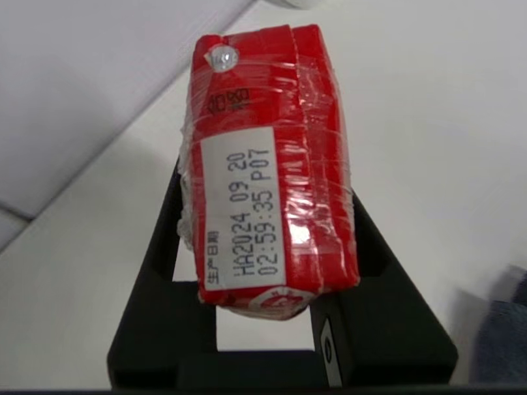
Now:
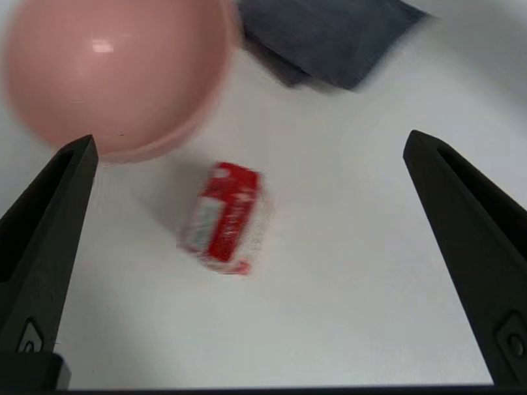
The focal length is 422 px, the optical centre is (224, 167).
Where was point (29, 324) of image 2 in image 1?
on the gripper
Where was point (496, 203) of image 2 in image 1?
on the gripper
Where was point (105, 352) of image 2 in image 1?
out of view
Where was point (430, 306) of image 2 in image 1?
out of view
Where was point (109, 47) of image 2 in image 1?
out of view
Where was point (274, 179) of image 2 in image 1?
out of view
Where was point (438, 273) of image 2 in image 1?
out of view
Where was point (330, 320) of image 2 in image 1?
out of view
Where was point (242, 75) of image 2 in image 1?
out of view
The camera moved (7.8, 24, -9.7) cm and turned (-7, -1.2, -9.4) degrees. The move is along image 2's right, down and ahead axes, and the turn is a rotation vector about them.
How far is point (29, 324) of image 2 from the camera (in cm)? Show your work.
Same point in image 1: it moves with the camera, so can't triangulate
Depth ≈ 7.5 cm
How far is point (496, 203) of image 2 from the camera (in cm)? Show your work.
Same point in image 1: it moves with the camera, so can't triangulate
Depth ≈ 9.3 cm
